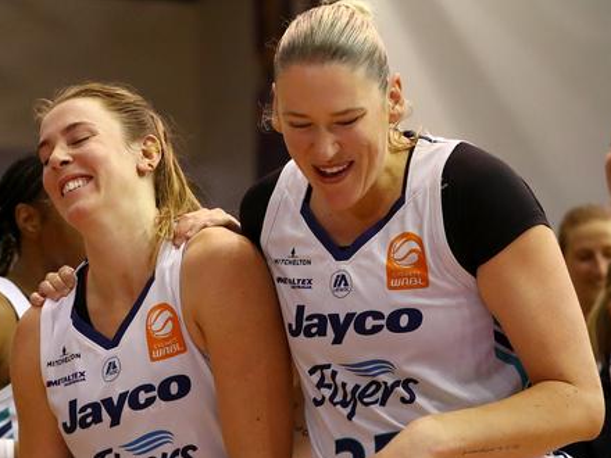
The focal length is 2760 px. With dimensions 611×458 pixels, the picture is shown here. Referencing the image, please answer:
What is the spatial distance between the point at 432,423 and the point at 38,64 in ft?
48.0

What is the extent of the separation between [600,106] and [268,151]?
278 inches

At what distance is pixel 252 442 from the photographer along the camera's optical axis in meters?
4.68

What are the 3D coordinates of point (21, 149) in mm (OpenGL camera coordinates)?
(-1923, 541, -18654)

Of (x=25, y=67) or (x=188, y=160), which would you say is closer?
(x=188, y=160)

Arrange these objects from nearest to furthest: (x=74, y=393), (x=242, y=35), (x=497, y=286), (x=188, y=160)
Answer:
(x=497, y=286) → (x=74, y=393) → (x=188, y=160) → (x=242, y=35)

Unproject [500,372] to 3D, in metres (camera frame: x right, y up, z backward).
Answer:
(0.31, -0.23, -4.46)

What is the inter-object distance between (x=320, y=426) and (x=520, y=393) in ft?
1.86

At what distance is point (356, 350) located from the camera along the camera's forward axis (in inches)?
176

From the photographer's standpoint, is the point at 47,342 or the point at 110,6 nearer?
the point at 47,342

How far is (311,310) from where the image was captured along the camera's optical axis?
4575 millimetres

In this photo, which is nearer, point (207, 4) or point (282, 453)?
point (282, 453)

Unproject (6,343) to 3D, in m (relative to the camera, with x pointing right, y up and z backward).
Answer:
(-0.71, -0.27, -6.50)

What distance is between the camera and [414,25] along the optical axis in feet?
23.4

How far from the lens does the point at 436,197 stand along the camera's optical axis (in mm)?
4380

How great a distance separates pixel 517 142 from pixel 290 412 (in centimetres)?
314

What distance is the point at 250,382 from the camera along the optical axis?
473 cm

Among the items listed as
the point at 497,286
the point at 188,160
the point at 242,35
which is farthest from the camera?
the point at 242,35

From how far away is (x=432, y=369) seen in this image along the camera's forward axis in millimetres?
4407

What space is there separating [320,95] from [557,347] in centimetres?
54

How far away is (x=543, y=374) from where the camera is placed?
420 cm

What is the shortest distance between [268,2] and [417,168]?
1208 cm

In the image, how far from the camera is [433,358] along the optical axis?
4.41 meters
